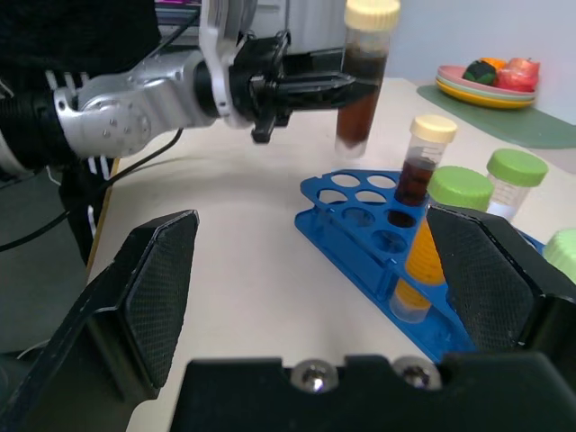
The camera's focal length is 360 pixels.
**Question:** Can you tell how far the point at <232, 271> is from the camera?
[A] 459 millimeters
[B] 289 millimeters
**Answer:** B

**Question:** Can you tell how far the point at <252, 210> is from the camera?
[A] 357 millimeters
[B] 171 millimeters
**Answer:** A

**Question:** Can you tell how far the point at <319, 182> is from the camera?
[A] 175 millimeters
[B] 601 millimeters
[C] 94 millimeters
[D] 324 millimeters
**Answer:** D

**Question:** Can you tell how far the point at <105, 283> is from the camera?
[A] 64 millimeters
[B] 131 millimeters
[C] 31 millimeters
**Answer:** A

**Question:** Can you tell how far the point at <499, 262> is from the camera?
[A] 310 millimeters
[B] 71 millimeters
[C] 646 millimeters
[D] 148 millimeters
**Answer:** B

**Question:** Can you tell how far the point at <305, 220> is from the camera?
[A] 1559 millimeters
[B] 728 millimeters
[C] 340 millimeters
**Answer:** C

